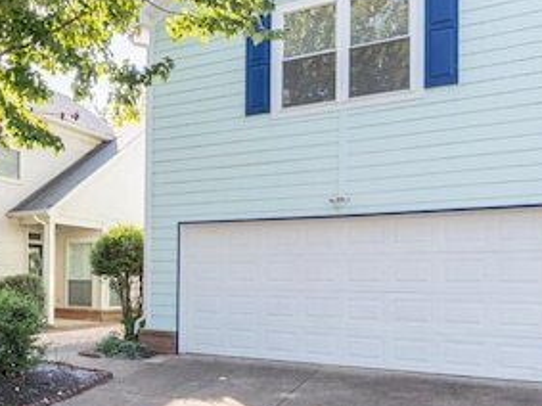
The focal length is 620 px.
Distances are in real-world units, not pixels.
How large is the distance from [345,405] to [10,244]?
11255mm

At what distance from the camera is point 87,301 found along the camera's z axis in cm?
1625

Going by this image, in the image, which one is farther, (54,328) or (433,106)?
(54,328)

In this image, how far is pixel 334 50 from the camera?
9.32 m

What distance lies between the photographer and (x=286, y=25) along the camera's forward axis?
31.7 ft

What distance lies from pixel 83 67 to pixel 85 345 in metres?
5.67

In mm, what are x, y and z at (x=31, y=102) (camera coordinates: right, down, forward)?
(-2828, -1206, 7046)

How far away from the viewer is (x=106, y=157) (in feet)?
57.1

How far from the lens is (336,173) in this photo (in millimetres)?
9079

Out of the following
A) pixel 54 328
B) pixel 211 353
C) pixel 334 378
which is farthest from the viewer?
pixel 54 328

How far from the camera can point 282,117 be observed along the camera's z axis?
9.45 meters

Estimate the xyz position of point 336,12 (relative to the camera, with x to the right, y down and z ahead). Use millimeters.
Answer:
(828, -2645, 9388)

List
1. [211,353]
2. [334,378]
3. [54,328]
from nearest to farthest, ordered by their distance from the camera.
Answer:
1. [334,378]
2. [211,353]
3. [54,328]

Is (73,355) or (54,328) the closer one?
(73,355)

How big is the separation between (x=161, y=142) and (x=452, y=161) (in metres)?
4.31

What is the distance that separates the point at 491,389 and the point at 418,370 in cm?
106

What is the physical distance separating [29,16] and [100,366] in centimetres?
480

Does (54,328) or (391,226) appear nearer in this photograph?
(391,226)

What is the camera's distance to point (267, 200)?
9.36 metres

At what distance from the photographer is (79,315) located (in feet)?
52.6

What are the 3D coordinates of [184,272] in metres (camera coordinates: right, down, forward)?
(-1.39, 1.12, 9.77)

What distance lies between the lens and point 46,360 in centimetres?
815

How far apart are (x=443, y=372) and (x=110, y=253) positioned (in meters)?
6.63
